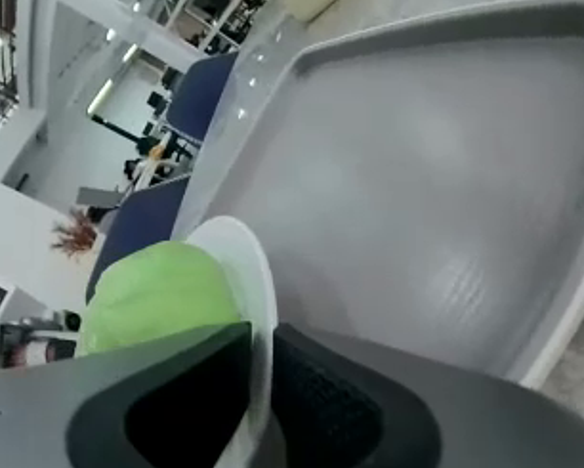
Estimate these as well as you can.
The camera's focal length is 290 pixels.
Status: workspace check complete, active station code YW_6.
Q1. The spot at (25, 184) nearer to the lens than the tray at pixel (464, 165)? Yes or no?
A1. no

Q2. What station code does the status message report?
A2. YW_6

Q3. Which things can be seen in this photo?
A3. A grey tray, a white dish, a bright green item, gripper jaws, dark blue panels, a reddish-brown plant-like decoration and background equipment.

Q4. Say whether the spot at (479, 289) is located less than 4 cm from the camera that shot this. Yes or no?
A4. no

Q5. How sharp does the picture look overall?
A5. Somewhat soft and blurry

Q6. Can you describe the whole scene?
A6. A gripper with grey and black jaws is holding the rim of a white dish with something bright green in it, beside a large grey tray. The view is tilted, and an indoor room with dark blue panels, equipment and bright lights appears in the background.

